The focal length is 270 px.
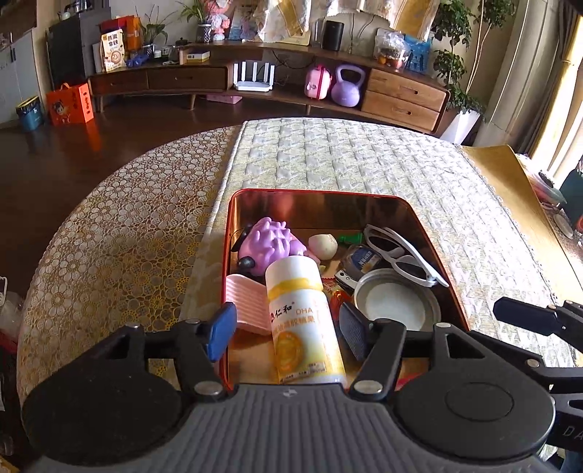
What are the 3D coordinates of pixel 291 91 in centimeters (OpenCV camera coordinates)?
(1.7, -97.0, 156.4)

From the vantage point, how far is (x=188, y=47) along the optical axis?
1315 mm

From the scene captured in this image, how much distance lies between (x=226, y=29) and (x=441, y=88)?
1.446 m

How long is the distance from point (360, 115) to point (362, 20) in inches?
27.93

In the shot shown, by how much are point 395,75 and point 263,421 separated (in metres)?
1.714

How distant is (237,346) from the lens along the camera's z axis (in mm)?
207

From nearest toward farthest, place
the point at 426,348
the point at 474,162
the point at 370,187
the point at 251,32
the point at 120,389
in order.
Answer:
the point at 120,389
the point at 426,348
the point at 370,187
the point at 474,162
the point at 251,32

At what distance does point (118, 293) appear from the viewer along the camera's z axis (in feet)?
0.755

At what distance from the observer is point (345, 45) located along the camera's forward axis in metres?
1.459

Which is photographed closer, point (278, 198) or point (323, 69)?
point (278, 198)

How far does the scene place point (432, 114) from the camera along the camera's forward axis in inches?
54.91

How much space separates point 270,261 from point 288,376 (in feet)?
0.308

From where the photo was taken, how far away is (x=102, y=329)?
202mm

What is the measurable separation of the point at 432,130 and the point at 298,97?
0.885 m

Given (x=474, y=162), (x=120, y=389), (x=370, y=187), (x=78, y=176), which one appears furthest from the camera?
(x=78, y=176)

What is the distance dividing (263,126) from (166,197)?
23.8 centimetres

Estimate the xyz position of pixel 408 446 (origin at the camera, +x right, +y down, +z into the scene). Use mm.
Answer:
(24, 41, 40)

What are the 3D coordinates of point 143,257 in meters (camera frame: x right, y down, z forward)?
(-0.154, 0.016, 0.262)

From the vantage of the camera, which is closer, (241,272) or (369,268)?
(241,272)

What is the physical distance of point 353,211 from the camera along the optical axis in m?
0.280

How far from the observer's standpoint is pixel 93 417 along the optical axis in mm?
41

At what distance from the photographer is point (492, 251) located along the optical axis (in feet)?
1.075
